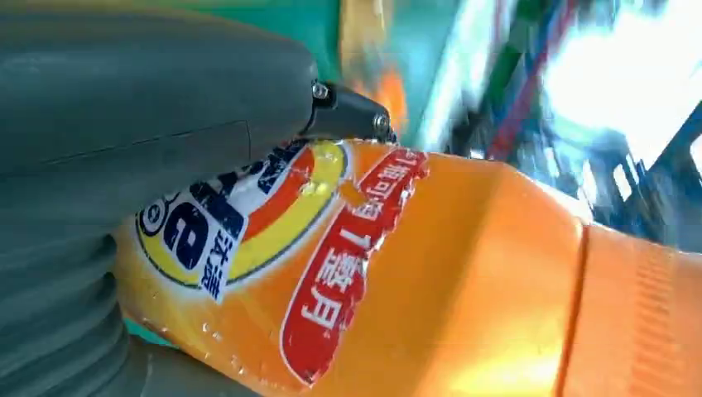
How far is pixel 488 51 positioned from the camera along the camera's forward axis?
1.038 m

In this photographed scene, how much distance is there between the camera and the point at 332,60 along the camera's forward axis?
436 mm

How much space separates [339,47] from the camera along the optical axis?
1.413ft

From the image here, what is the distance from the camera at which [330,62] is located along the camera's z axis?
43.5cm

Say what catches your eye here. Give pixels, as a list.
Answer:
- label [273,240]
